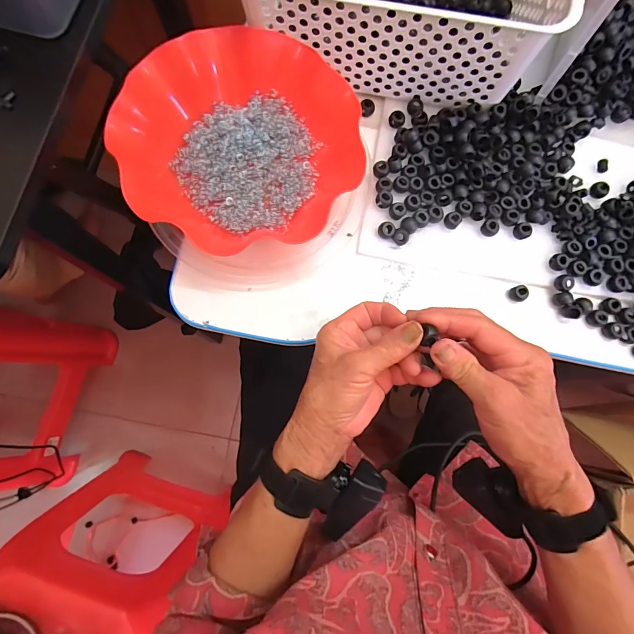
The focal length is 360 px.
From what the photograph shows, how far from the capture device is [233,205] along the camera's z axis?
366mm

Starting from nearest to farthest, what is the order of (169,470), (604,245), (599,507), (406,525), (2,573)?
1. (599,507)
2. (406,525)
3. (604,245)
4. (2,573)
5. (169,470)

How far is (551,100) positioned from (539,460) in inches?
14.80

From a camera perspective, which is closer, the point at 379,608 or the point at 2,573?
the point at 379,608

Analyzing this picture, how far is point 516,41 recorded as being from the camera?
1.050 ft

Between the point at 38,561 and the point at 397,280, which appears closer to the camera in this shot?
the point at 397,280

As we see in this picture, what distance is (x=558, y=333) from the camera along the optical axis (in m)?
0.388

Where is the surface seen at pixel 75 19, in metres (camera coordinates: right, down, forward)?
(-0.204, -0.252, 0.307)

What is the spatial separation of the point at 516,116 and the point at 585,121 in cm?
8.1

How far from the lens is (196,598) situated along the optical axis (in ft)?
0.931

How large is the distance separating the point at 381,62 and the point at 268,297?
26.3 cm

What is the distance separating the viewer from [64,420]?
86.1cm

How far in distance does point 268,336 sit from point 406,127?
10.79 inches

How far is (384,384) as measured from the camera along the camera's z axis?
31.5 cm

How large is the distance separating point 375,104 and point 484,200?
0.546 ft

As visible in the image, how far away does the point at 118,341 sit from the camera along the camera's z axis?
0.998 meters

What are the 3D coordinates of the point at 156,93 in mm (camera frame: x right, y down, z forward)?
(-156, -218, 353)

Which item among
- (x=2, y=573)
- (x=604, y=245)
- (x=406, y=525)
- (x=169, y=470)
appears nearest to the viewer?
(x=406, y=525)

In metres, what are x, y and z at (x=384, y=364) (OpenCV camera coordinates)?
(0.052, 0.036, 0.280)

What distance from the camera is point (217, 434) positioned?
0.974m

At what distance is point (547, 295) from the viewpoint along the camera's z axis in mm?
382

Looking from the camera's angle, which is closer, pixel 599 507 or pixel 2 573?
pixel 599 507

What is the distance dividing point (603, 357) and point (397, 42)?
14.87 inches
